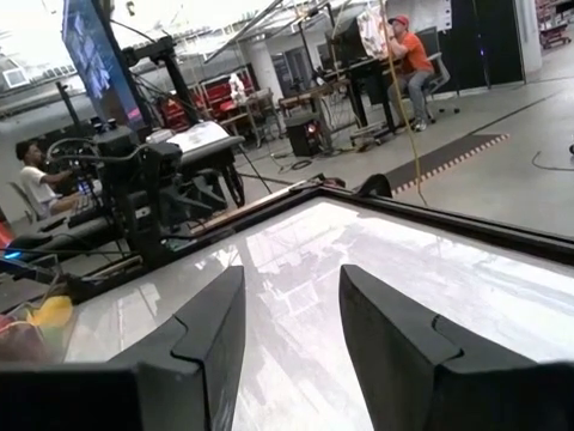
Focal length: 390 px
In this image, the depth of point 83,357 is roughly 0.509 metres.
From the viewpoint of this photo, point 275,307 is 0.482 metres away.
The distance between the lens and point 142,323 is 0.548 metres.
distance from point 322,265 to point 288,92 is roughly 5.174 metres
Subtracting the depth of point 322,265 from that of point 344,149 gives 4.966 metres.
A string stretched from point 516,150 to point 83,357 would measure 3.832 metres.
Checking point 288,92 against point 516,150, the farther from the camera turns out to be point 288,92.
